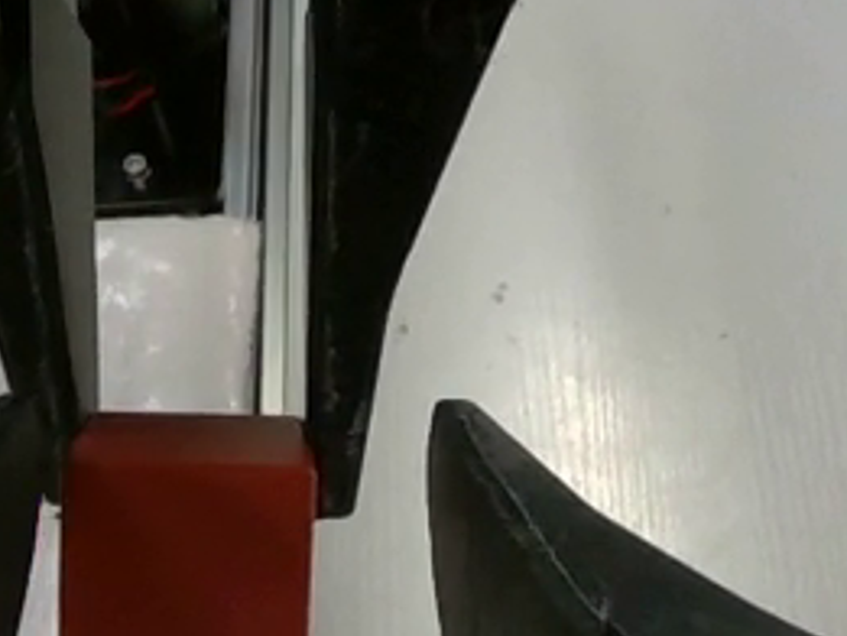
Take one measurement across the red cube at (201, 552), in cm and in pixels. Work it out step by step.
Actual size ≈ 3.0 cm
Endpoints: (61, 550), (308, 555)
Apparent size = √((308 - 61)² + (555 - 550)²) = 247 px
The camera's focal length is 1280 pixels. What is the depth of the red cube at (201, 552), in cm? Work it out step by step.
Depth = focal length · actual size / apparent size = 1280 · 3.0 / 247 = 15.5 cm
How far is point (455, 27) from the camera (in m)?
0.126
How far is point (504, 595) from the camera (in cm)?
10.1
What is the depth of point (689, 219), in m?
0.500
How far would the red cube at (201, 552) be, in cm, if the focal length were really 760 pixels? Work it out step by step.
Depth = focal length · actual size / apparent size = 760 · 3.0 / 247 = 9.2 cm
